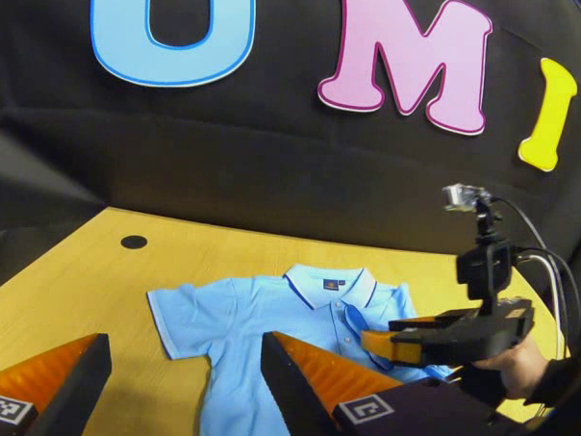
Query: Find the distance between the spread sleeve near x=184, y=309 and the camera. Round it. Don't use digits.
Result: Forty-one centimetres.
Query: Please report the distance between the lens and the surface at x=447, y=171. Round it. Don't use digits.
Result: Fifty-six centimetres.
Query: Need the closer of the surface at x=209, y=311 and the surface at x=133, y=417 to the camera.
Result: The surface at x=133, y=417.
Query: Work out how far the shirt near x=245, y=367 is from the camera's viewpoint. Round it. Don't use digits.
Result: Thirty-three centimetres.
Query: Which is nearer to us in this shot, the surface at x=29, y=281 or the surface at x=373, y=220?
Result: The surface at x=29, y=281.
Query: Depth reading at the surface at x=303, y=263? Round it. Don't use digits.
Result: Fifty-nine centimetres.
